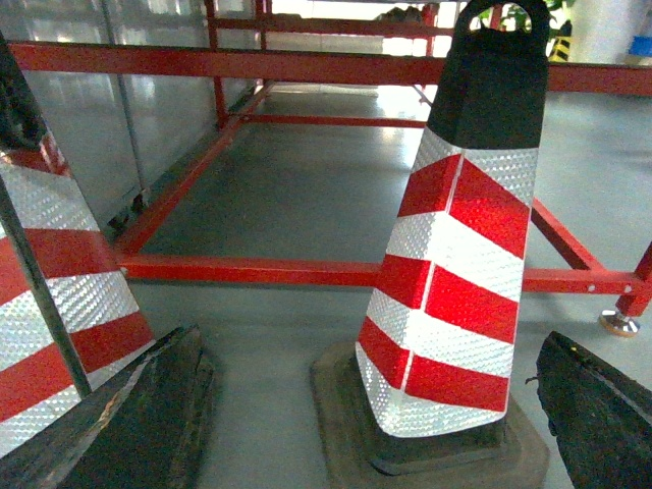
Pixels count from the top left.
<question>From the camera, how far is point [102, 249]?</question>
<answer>0.528 m</answer>
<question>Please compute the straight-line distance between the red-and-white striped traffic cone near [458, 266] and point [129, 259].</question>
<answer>0.706 m</answer>
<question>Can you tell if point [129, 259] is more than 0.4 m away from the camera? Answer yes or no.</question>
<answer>Yes</answer>
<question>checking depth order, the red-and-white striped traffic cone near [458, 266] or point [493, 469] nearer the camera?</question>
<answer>The red-and-white striped traffic cone near [458, 266]</answer>
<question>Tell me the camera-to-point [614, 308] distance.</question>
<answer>1.026 m</answer>
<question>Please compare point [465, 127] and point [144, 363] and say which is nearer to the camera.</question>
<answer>Point [144, 363]</answer>
